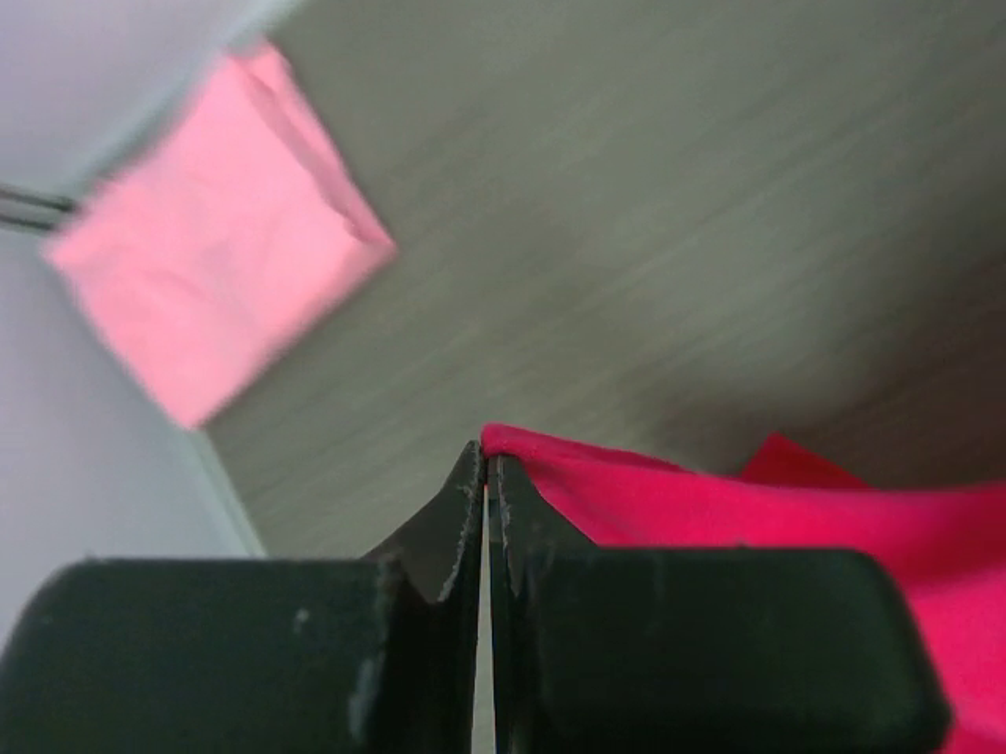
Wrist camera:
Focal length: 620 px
> The cloth at (205, 258) — how wide is it in reality? A rough figure will do.
25 cm
> Say the depth of the cloth at (205, 258). A rough figure will do.
49 cm
